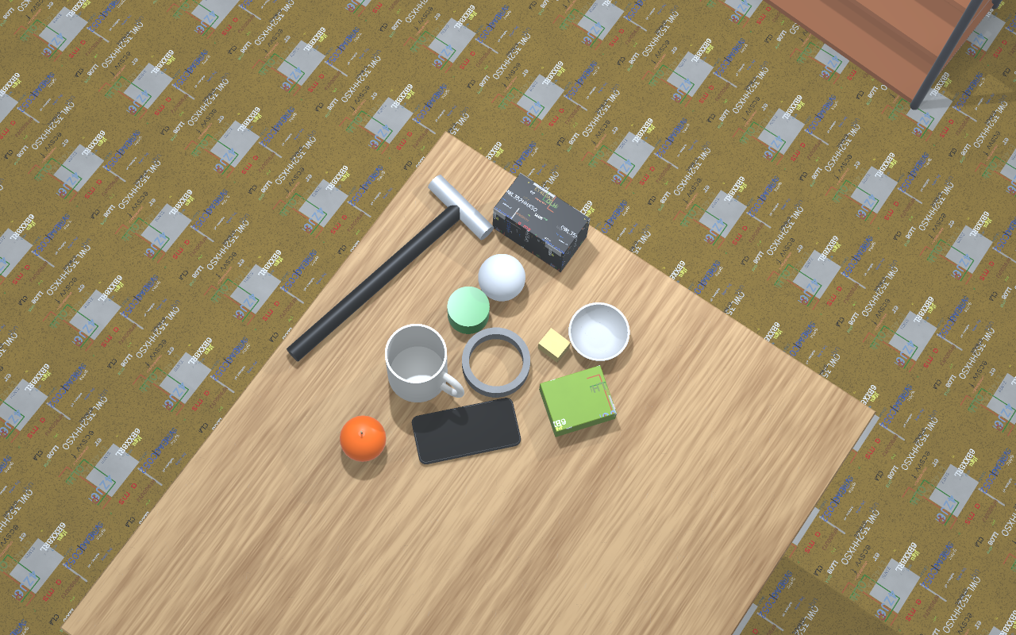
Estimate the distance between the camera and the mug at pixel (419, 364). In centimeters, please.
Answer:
The mug at pixel (419, 364) appears at a camera distance of 237cm.
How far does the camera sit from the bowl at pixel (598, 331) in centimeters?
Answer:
Seen from the camera, the bowl at pixel (598, 331) lies at a depth of 239cm.
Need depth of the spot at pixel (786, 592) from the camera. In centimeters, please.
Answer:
From the lens, the spot at pixel (786, 592) is about 300cm away.
